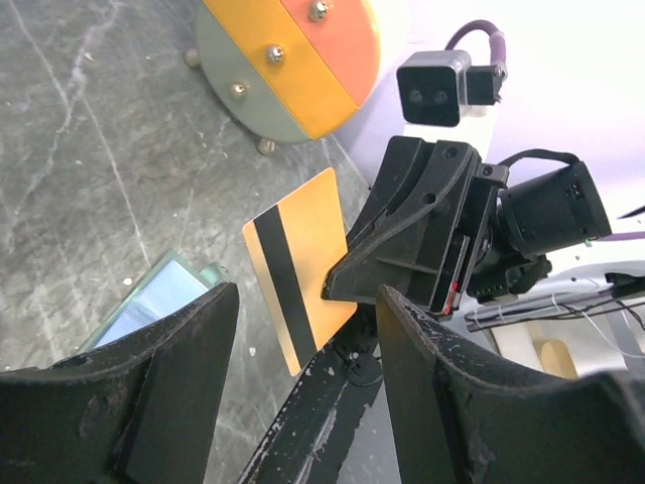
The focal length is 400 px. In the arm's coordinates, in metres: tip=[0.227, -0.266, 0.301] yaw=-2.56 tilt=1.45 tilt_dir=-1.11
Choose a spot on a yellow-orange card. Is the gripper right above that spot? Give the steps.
Yellow-orange card: at (296, 242)
Going straight down, the gripper lands at: (281, 312)
Gap right in the picture ≈ -0.006 m, after correcting for the viewing angle (in raw pixels, the point is right of the landing spot)
Gap up in the picture ≈ 0.025 m
Picture right, in the arm's axes = (cos(yaw), sin(yaw)) = (cos(-2.56), sin(-2.56)) = (-0.836, -0.549)
Picture up, in the arm's axes = (-sin(yaw), cos(yaw)) = (0.549, -0.836)
Move = gap right * picture right + gap up * picture up = -0.006 * (-0.836, -0.549) + 0.025 * (0.549, -0.836) = (0.019, -0.018) m
Target = tip + move = (0.227, -0.266) + (0.019, -0.018) = (0.246, -0.284) m
Distance to move = sqrt(0.019^2 + (-0.018)^2) = 0.026 m
Lined up (within 0.02 m)? 0.026 >= 0.02, so no
